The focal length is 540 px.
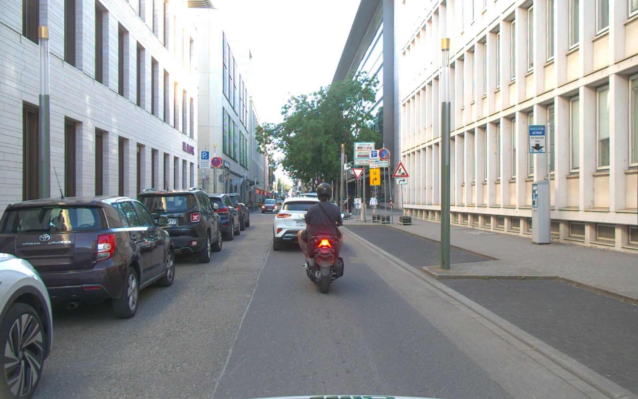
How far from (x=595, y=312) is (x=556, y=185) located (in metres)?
8.97

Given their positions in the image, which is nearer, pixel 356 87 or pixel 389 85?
pixel 356 87

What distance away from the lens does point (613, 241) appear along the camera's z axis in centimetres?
1276

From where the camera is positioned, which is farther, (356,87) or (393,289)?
(356,87)

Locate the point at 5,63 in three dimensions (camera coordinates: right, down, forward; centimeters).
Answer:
(-717, -285, 1207)

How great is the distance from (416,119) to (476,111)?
1047cm

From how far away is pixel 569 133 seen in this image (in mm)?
14772

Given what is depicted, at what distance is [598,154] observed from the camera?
44.1 ft

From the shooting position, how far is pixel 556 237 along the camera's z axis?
15.3 metres

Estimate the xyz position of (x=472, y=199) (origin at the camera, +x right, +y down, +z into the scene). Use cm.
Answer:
(622, 14, 2255)

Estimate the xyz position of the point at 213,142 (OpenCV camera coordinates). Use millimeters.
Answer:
(-10148, -4653, 49055)

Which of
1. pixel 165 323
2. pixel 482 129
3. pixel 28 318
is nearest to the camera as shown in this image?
pixel 28 318

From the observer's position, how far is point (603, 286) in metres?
8.35

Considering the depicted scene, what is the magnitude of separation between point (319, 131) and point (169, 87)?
20.5 metres

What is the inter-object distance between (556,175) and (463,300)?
27.5 feet

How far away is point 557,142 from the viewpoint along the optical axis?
14.9 metres

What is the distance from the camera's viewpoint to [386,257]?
14.0 meters

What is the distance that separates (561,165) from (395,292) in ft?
27.1

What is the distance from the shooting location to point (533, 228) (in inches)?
671

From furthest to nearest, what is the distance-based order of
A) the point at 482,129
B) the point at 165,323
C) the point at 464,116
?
the point at 464,116 > the point at 482,129 > the point at 165,323

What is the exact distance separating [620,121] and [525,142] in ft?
16.6

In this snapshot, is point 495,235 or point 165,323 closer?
point 165,323

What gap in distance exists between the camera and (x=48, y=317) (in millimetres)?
4355
